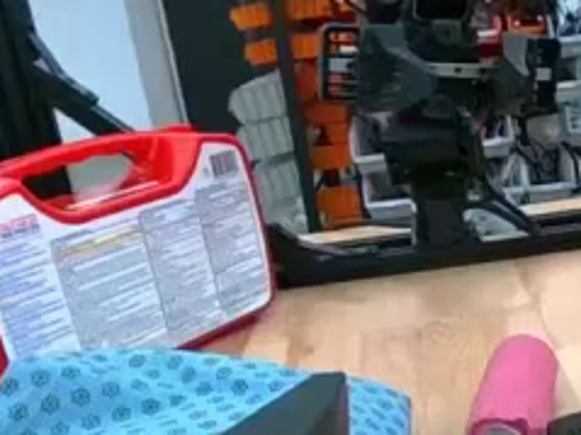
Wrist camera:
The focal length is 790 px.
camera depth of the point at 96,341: 600 mm.
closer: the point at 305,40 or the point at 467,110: The point at 467,110.
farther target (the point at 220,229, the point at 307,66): The point at 307,66.
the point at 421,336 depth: 600 mm.
